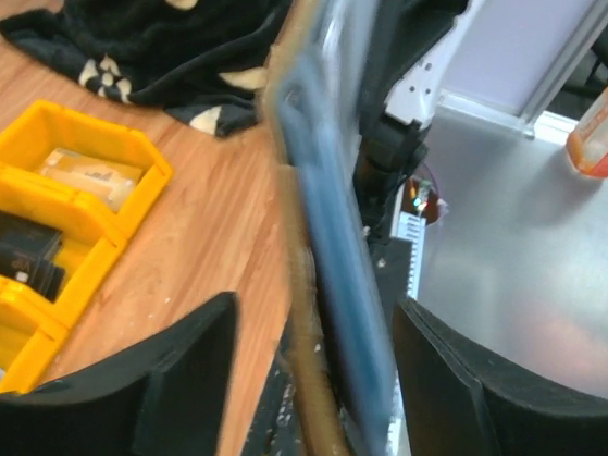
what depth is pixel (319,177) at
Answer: 75 mm.
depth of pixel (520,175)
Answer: 783 mm.
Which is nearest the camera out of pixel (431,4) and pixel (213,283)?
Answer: Pixel (431,4).
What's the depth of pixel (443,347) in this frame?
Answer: 96 mm.
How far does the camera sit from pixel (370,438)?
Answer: 69 mm.
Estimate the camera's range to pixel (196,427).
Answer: 109 mm.
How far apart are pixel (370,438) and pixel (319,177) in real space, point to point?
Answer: 41 mm.
